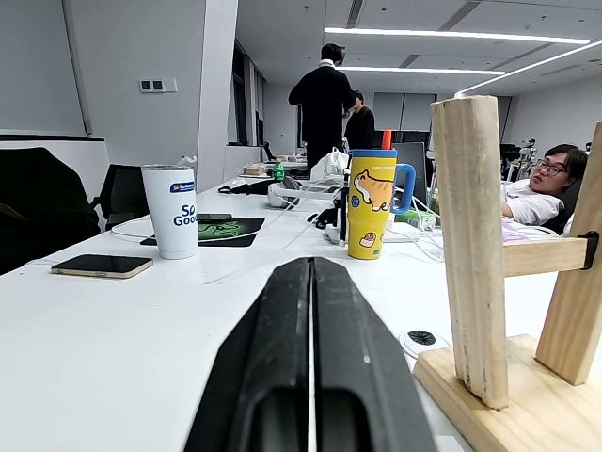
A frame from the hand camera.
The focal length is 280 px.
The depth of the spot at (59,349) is 0.295 m.
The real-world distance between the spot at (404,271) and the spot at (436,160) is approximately 0.367 m.
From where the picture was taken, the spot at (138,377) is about 0.263 m away.
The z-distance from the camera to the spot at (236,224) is 0.801 m.
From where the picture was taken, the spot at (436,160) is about 0.181 m away.
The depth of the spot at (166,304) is 0.386 m.
